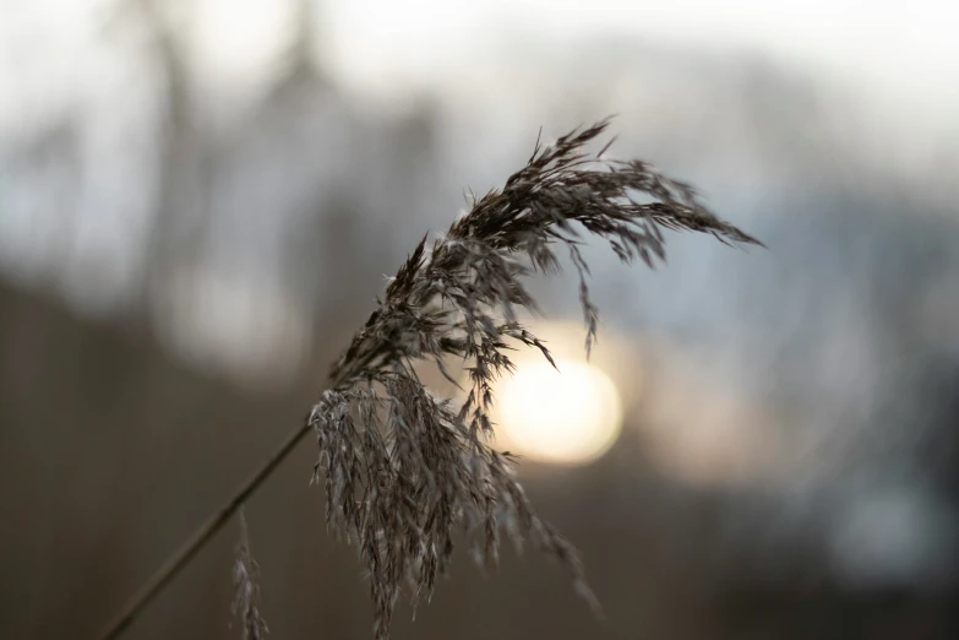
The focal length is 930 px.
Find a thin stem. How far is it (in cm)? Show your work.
Pixel: (200, 538)
Opposite edges: (104, 639), (308, 418)
Apparent size = sqrt((308 - 104)^2 + (639 - 418)^2) = 301 px
Physical size: about 11.6 cm
Distance from the camera = focal length * physical size / apparent size = 930 * 11.6 / 301 = 35.8 cm
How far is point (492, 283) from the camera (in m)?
0.332
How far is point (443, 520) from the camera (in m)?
0.331
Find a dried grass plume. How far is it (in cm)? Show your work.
Pixel: (473, 326)
Opposite edges: (377, 635), (605, 120)
Apparent size = sqrt((605 - 377)^2 + (635 - 120)^2) = 563 px
Physical size: about 20.8 cm
Distance from the camera = focal length * physical size / apparent size = 930 * 20.8 / 563 = 34.4 cm
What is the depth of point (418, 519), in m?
0.341
